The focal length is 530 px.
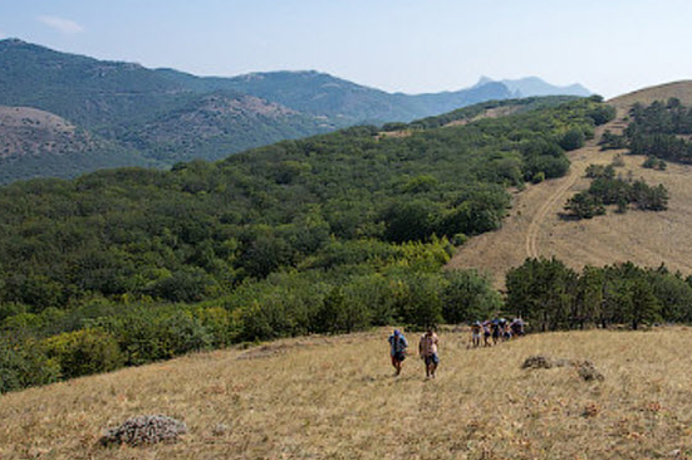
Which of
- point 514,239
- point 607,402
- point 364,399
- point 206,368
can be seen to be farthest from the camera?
point 514,239

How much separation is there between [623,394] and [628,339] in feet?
48.5

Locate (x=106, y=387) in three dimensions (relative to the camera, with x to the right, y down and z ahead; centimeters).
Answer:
(-868, 616, 2394)

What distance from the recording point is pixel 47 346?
138 ft

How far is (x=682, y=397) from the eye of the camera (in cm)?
1386

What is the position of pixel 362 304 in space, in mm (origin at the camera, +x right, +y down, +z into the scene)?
(1968, 6174, 44124)

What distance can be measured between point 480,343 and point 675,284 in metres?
26.2

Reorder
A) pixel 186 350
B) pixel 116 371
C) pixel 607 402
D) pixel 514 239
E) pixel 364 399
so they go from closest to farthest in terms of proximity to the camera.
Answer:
1. pixel 607 402
2. pixel 364 399
3. pixel 116 371
4. pixel 186 350
5. pixel 514 239

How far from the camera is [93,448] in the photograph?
15.3 metres

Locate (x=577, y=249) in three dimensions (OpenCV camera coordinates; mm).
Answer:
(32079, 3078, 67852)

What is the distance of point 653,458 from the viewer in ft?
34.4

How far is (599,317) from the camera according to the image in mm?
42299

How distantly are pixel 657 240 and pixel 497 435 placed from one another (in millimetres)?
68290

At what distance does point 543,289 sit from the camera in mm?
42228

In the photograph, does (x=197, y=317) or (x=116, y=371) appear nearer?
(x=116, y=371)

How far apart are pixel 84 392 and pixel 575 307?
114ft

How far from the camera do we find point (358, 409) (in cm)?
1652

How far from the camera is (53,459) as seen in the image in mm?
14693

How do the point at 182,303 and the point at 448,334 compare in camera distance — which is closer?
the point at 448,334

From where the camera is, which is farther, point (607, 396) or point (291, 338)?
point (291, 338)

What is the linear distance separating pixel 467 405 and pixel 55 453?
10.3 m

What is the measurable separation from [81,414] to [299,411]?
658cm

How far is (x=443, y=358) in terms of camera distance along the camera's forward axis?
24.4m
